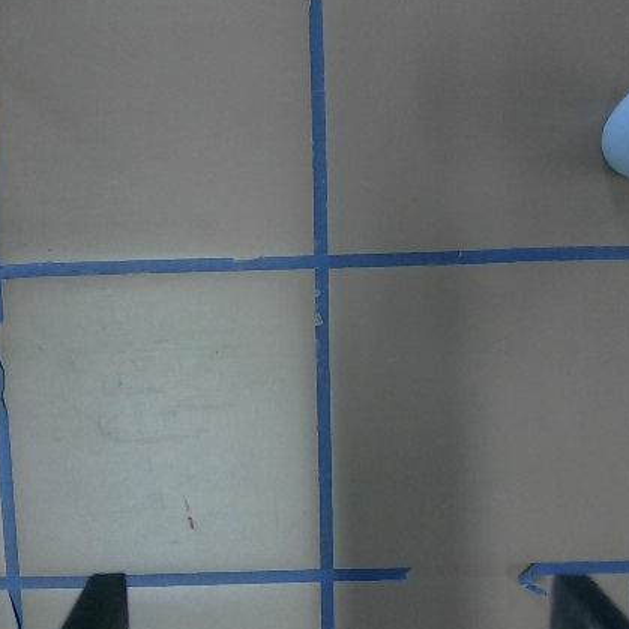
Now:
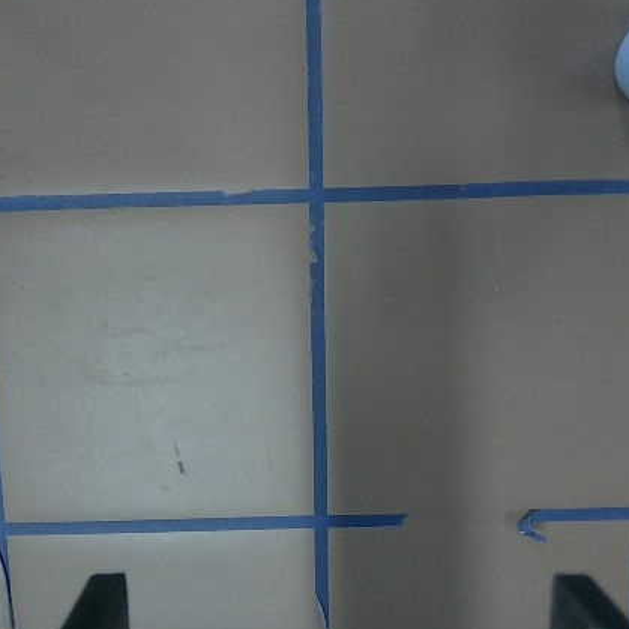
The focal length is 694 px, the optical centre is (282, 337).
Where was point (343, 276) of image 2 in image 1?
[347, 338]
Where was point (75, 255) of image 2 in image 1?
[92, 319]
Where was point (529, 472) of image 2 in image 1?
[529, 526]
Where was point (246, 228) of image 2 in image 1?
[255, 293]
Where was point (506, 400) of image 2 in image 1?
[505, 456]
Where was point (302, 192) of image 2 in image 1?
[308, 259]
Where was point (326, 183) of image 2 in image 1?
[331, 250]
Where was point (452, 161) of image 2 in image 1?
[450, 229]
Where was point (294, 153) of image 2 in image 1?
[301, 223]
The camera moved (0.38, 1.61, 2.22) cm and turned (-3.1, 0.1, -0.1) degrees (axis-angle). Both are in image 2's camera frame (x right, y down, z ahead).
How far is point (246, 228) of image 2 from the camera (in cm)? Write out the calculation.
Same point in image 1: (255, 293)
Lens distortion: small
Without the rotation = (255, 293) rotated by (3.1, -0.1, 0.1) degrees = (254, 255)
Parallax in y = 255 - 228 = 27 px
Pixels from centre = 255 - 337 = -82 px
Depth = (focal length * move down - pixels from centre * move ahead) / parallax = (694 * 1.61 - (-82) * 2.22) / 27 = (1117.34 - (-182.04)) / 27 = 1299.38 / 27 = 48.1 cm
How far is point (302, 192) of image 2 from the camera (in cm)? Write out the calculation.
Same point in image 1: (308, 259)
Lens distortion: small
Without the rotation = (308, 259) rotated by (3.1, -0.1, 0.1) degrees = (307, 221)
Parallax in y = 221 - 192 = 29 px
Pixels from centre = 221 - 337 = -116 px
Depth = (focal length * move down - pixels from centre * move ahead) / parallax = (694 * 1.61 - (-116) * 2.22) / 29 = (1117.34 - (-257.52)) / 29 = 1374.86 / 29 = 47.4 cm
